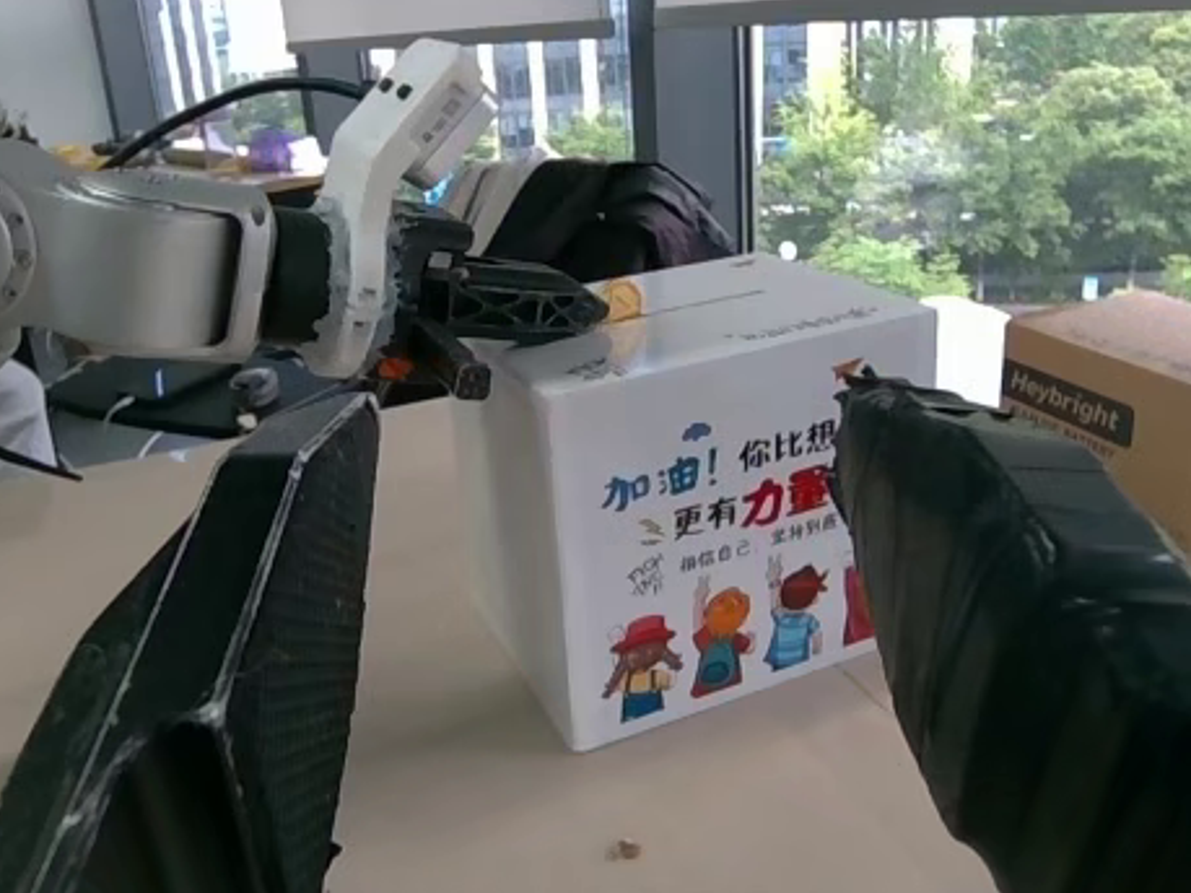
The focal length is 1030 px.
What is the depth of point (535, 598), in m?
0.399
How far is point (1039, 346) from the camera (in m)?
0.524
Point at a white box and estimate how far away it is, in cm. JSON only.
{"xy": [644, 455], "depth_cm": 36.1}
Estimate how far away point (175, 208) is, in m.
0.312
